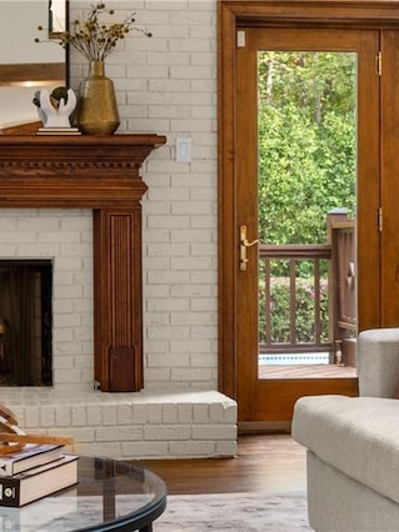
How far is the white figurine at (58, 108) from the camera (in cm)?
480.5
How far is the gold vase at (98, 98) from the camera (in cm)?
479.3
